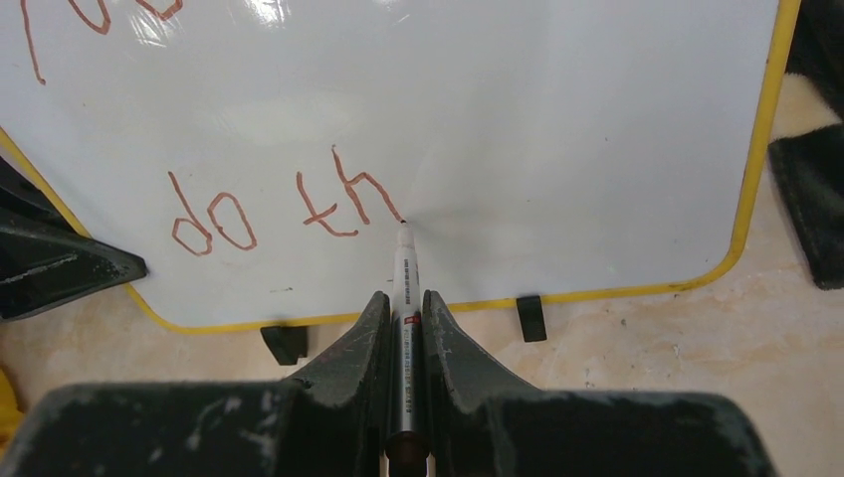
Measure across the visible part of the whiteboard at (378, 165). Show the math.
True size ≈ 35.5 cm
Edges: (24, 165), (759, 165)
Apparent size = 759 − 24 = 735 px
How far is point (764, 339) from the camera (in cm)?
23.1
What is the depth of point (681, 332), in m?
0.242
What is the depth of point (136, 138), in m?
0.209
